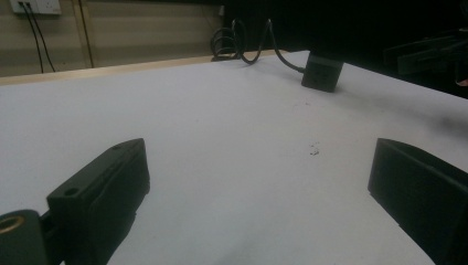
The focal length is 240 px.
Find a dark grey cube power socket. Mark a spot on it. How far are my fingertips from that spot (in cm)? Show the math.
Where the fingertips would meet: at (254, 148), depth ~ 11.4 cm
Dark grey cube power socket: at (322, 72), depth ~ 41.1 cm
Forward = object depth - fingertip depth = 41.1 - 11.4 = 29.7 cm
Right of the fingertips ~ 14.3 cm
Down from the fingertips ~ -11.1 cm
Total distance = sqrt(forward**2 + right**2 + down**2) = sqrt(29.7**2 + 14.3**2 + (-11.1)**2) = 34.8 cm
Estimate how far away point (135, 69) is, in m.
0.45
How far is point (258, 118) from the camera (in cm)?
31.1
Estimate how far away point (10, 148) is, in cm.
20.7
